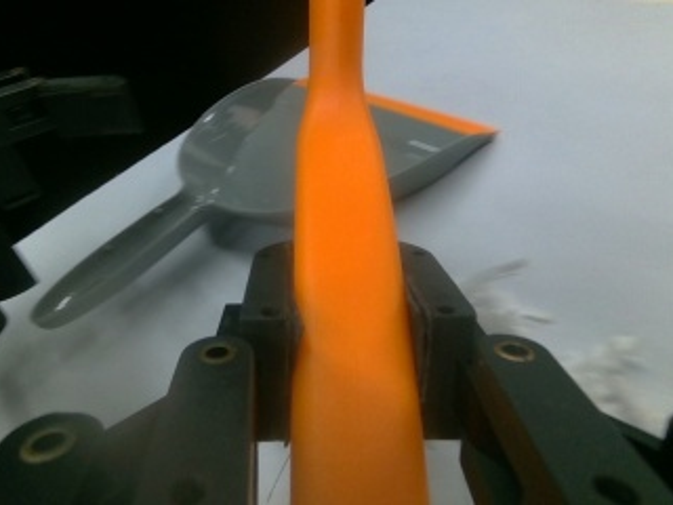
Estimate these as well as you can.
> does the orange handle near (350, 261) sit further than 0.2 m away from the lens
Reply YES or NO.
NO
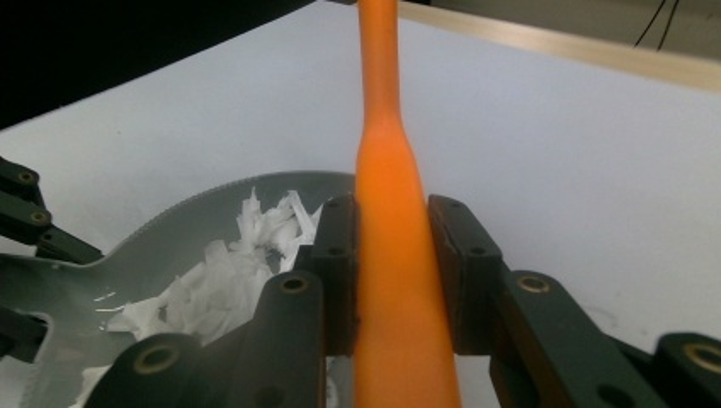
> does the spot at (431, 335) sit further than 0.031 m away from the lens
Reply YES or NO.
YES
